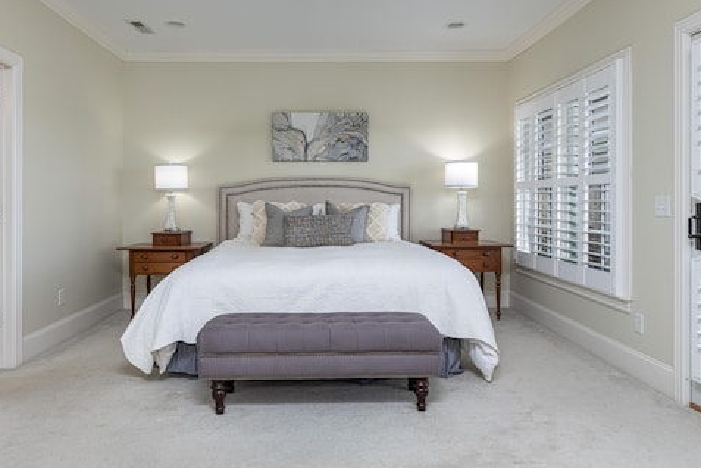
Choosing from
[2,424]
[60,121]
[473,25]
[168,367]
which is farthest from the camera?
[473,25]

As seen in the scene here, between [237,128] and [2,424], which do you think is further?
[237,128]

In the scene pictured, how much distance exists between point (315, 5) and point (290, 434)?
3258mm

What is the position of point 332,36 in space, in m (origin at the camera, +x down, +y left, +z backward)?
(-1.96, 0.18, -4.60)

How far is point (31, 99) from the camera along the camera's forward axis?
3.37 m

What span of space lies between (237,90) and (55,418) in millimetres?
3704

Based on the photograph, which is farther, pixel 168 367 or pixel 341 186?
pixel 341 186

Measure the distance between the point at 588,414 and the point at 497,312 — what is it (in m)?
2.17

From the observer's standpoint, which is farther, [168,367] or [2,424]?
[168,367]

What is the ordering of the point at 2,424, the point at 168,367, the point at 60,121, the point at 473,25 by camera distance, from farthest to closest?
1. the point at 473,25
2. the point at 60,121
3. the point at 168,367
4. the point at 2,424

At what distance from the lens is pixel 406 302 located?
10.1ft

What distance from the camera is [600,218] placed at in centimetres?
371

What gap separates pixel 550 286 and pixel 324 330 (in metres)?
2.74

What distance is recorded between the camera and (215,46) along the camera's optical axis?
4.82m

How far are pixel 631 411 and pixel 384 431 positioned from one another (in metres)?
1.43

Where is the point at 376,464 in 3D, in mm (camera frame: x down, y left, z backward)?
(1016, -110, -2178)

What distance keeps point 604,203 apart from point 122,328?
420 centimetres

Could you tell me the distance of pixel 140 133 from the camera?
507 cm

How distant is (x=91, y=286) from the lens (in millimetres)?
4401

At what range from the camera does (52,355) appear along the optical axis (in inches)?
139

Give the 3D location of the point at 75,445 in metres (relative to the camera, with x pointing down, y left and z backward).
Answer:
(1.02, 1.33, -2.24)

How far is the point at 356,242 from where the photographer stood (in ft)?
14.8

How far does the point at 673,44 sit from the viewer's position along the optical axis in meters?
2.92
